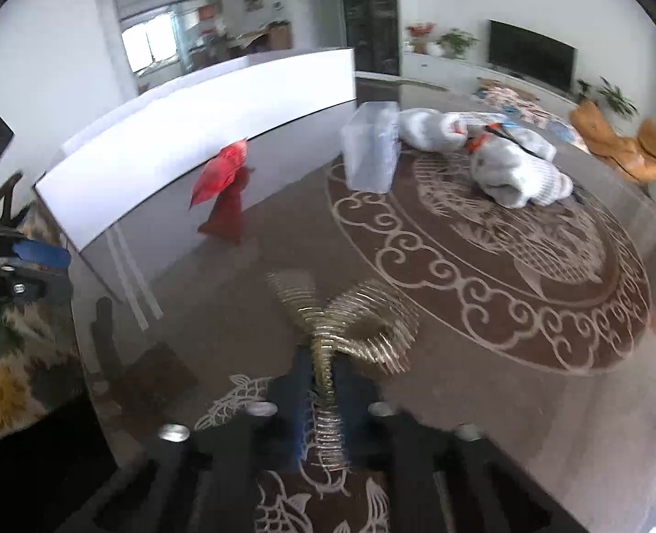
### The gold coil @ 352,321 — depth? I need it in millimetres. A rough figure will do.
143

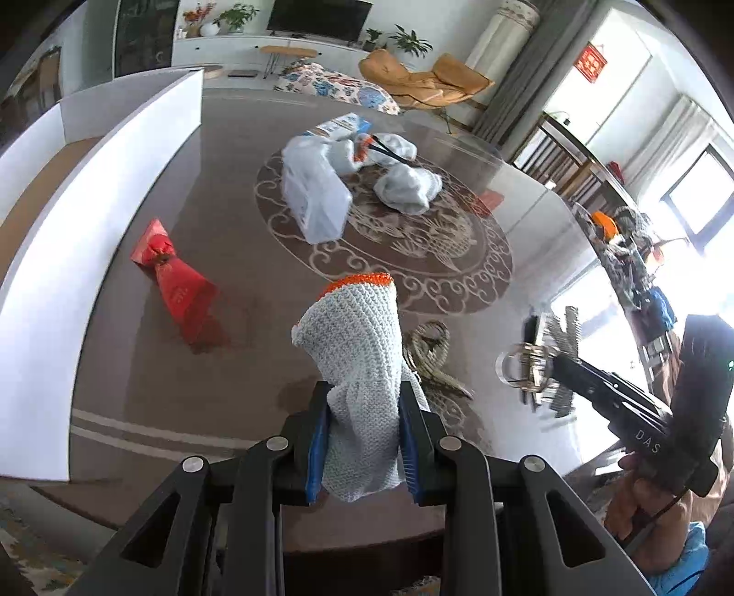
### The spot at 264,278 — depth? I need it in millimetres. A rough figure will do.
228

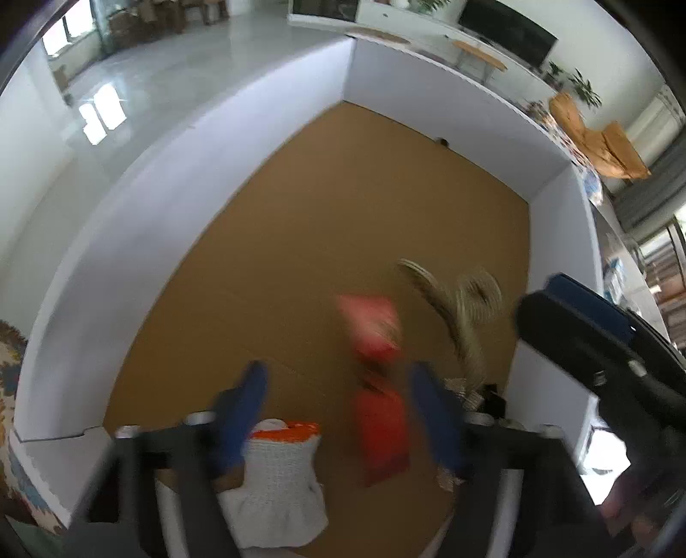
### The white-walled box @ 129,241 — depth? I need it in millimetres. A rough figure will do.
124

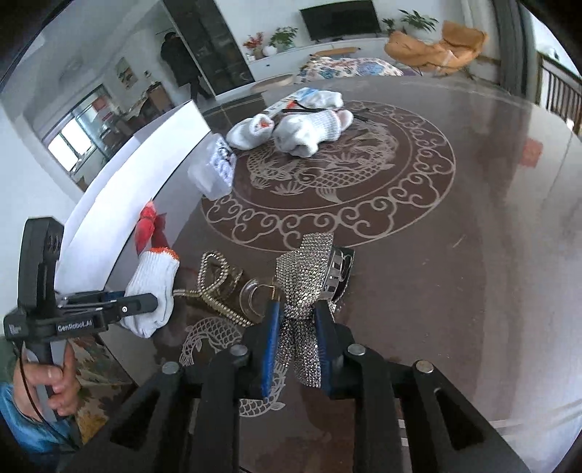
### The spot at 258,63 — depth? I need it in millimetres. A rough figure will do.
2219

